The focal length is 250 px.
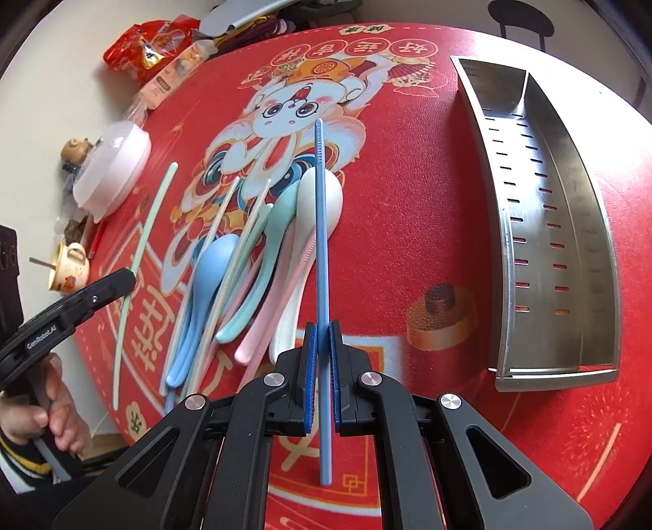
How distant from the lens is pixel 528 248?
0.130m

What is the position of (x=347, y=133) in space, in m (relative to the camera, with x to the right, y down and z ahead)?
(0.025, -0.131, 0.213)

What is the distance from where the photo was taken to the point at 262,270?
7.20 inches

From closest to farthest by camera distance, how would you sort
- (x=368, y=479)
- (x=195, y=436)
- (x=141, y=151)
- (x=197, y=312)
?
(x=195, y=436) < (x=368, y=479) < (x=197, y=312) < (x=141, y=151)

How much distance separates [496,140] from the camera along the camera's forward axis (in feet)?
0.520

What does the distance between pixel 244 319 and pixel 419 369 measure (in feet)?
0.406

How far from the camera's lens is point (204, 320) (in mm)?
196

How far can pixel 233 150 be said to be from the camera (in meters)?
0.265

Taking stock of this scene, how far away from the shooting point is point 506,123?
6.28 inches

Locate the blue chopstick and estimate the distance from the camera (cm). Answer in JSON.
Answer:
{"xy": [319, 228], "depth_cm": 13.6}

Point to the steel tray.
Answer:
(587, 228)

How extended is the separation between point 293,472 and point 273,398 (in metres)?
0.124

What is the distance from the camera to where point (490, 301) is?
5.25 inches

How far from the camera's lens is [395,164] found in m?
0.186

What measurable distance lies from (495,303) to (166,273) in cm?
29.8

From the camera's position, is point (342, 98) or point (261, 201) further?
point (342, 98)

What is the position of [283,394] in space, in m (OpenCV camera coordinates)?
(-0.012, 0.040, 0.075)

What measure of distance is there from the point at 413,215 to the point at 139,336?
0.308 metres

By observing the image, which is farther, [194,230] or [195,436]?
[194,230]
